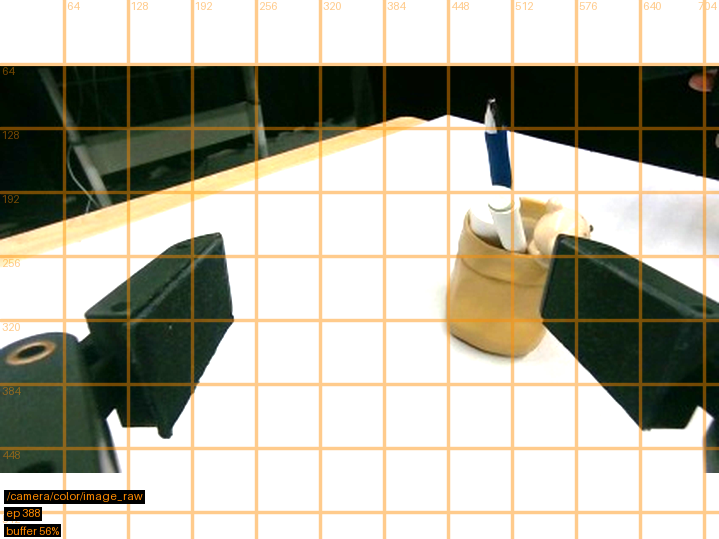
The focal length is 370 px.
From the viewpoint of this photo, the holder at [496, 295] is 9 in away.
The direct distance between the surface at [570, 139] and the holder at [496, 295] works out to 33 in.
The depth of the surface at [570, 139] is 34 in.
